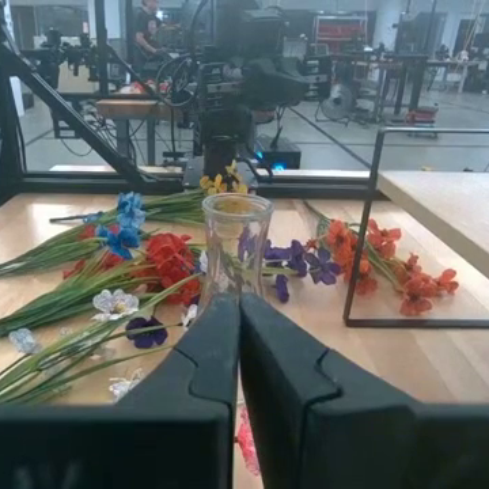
Input: Find: distance between gripper tips and the vase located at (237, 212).
A: 0.260m
B: 0.184m
C: 0.518m
D: 0.367m
Output: B: 0.184m
